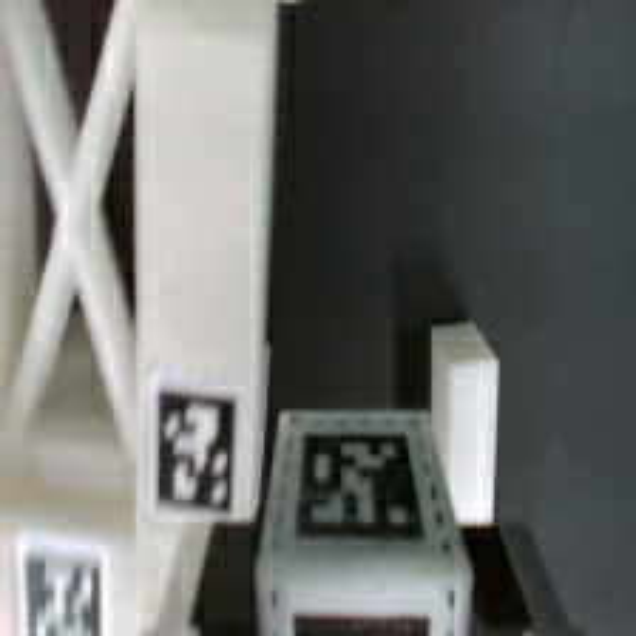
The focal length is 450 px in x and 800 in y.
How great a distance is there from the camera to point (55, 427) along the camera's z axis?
5.05 inches

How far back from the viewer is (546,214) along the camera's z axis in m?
0.22

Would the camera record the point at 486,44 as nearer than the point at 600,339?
Yes

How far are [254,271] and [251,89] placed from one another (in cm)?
2.4

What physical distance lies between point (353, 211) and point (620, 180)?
0.13m

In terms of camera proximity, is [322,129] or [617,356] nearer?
[322,129]

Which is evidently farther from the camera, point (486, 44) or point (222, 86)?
point (486, 44)

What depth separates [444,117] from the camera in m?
0.20

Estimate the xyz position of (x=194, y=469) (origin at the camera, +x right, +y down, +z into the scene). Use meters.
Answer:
(-0.034, 0.023, 0.119)

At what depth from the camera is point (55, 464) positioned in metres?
0.13

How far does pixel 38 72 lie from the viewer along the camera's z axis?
4.65 inches

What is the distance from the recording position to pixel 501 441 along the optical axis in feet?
0.77

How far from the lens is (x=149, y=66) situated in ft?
0.34

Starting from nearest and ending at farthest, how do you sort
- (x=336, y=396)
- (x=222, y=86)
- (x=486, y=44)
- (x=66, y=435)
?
(x=222, y=86), (x=66, y=435), (x=486, y=44), (x=336, y=396)

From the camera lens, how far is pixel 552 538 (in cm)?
24.7

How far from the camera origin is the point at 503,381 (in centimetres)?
22.9

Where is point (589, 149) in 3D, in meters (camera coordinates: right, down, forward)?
(0.125, -0.043, 0.211)

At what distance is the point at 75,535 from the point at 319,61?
0.457 feet

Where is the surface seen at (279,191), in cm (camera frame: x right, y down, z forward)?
(-2.0, -3.2, 20.7)

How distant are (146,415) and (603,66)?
211 mm

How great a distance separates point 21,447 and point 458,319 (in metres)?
0.18

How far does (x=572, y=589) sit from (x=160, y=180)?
0.834ft

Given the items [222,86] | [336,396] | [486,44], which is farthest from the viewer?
[336,396]
